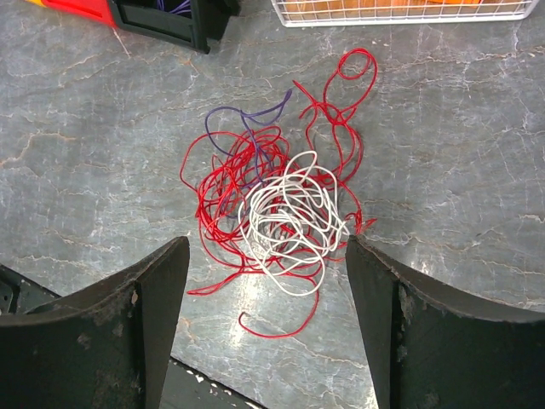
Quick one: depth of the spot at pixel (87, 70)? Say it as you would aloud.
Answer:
Forty centimetres.
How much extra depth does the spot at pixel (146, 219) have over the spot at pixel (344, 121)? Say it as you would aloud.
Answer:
Eight centimetres.
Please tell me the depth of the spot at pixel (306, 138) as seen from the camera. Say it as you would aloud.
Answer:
Thirty centimetres.
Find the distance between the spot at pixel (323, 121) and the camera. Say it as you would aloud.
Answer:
Thirty centimetres.
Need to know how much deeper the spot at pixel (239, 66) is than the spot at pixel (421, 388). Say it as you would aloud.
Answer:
Twenty-six centimetres.
